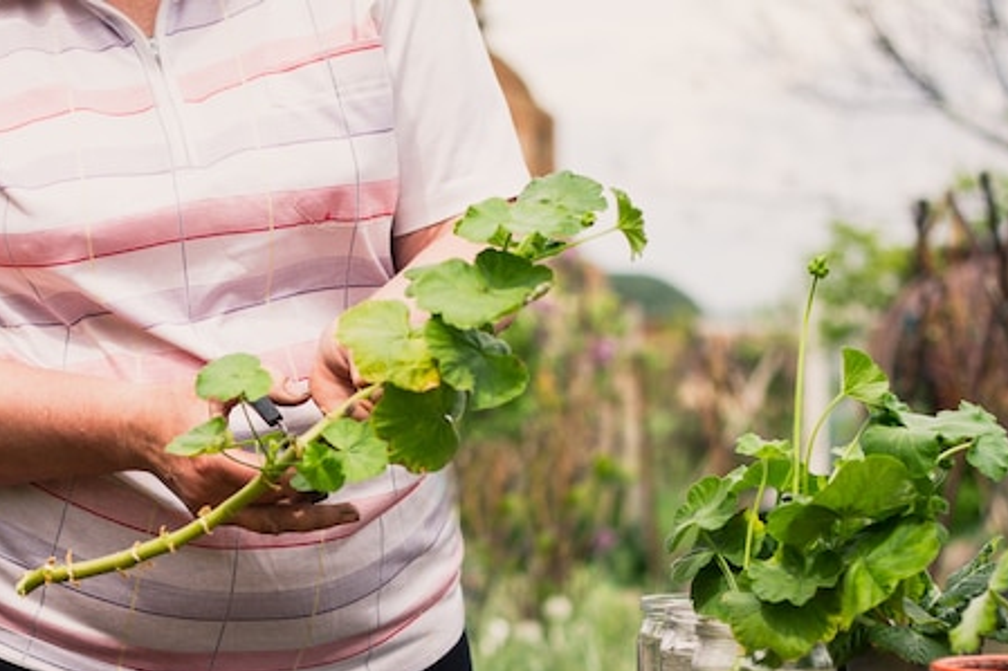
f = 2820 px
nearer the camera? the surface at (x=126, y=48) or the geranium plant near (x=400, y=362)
geranium plant near (x=400, y=362)
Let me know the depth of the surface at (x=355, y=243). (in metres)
2.0
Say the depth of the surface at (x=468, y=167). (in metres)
2.1
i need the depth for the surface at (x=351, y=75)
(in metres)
2.0
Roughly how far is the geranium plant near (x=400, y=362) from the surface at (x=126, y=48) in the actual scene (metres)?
0.5
